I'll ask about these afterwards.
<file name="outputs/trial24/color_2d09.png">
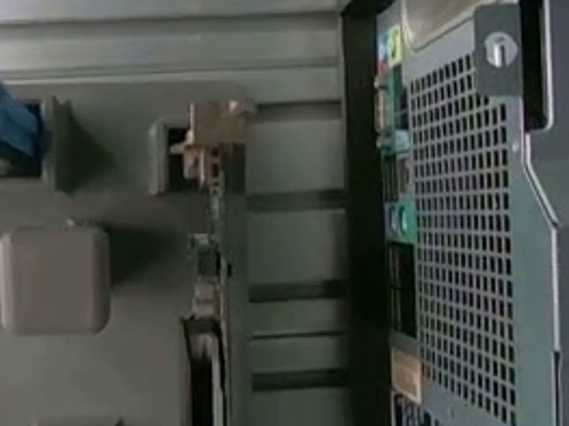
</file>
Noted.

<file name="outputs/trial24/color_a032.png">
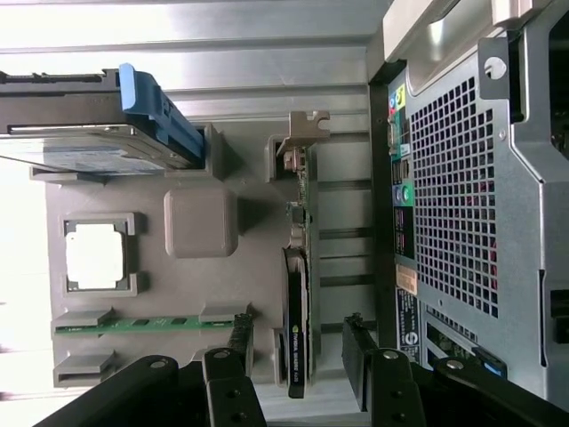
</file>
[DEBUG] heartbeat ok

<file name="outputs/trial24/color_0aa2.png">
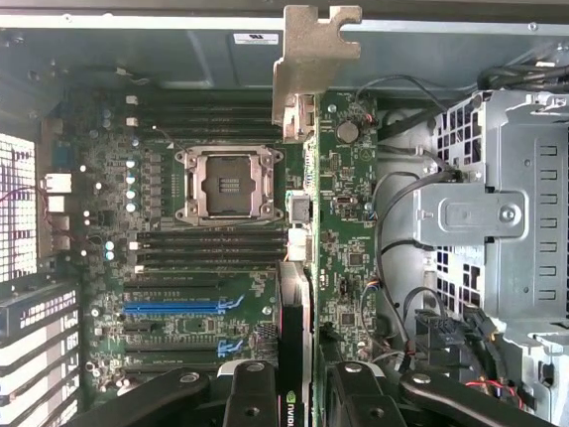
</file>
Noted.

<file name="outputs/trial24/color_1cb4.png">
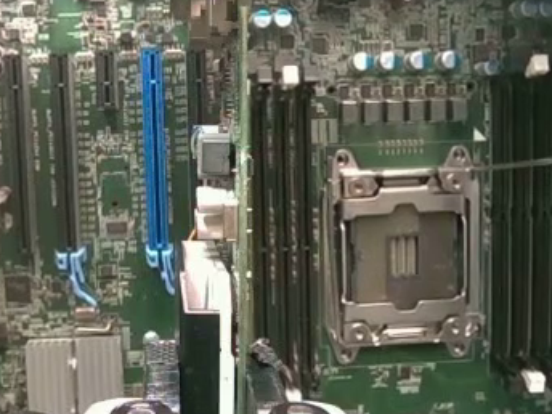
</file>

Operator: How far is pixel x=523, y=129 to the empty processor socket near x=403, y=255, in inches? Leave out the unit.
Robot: 3.2
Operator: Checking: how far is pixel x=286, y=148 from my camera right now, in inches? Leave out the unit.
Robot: 11.5
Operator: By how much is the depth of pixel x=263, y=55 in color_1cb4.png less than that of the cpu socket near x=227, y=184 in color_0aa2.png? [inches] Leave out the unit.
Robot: 3.3
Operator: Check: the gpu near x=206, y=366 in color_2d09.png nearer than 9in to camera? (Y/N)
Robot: N
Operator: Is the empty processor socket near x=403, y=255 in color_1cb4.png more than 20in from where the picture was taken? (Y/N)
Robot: N
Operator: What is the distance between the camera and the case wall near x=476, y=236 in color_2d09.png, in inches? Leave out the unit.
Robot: 10.7
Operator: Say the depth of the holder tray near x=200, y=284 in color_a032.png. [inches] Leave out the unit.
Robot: 11.2
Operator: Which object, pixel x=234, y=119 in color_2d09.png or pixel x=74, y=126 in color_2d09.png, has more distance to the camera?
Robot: pixel x=74, y=126 in color_2d09.png
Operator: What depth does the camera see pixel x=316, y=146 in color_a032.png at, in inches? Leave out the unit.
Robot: 11.4
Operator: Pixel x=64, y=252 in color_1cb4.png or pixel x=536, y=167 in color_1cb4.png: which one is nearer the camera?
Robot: pixel x=64, y=252 in color_1cb4.png
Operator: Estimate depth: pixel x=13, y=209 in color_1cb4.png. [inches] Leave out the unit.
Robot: 10.9
